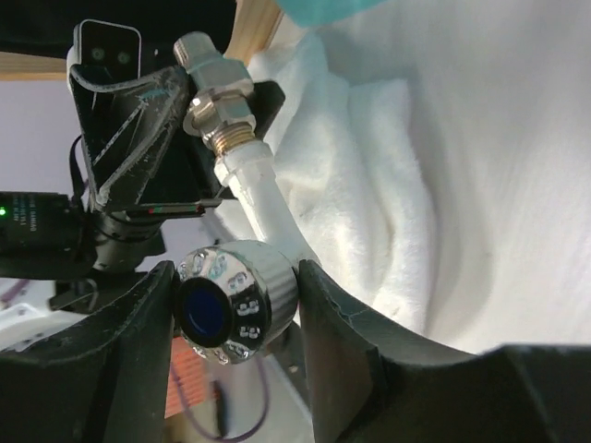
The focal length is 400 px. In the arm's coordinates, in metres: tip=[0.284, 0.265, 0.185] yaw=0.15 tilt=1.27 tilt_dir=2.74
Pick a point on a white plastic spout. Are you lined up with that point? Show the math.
White plastic spout: pixel (245, 165)
Spot straight below the gripper: (554, 213)
Offset right in the image: about -0.028 m
Offset up in the image: about 0.031 m
Image right, in the arm's axes = (cos(yaw), sin(yaw)) = (cos(0.15), sin(0.15)) = (0.989, 0.149)
Image up, in the arm's axes = (-sin(yaw), cos(yaw)) = (-0.149, 0.989)
Move = offset right * image right + offset up * image up = -0.028 * (0.989, 0.149) + 0.031 * (-0.149, 0.989) = (-0.032, 0.026) m
Target = tip + move = (0.284, 0.265) + (-0.032, 0.026) = (0.252, 0.291) m
Distance to move = sqrt((-0.032)^2 + 0.026^2) = 0.041 m
Lined up (within 0.02 m)? 0.041 >= 0.02, so no
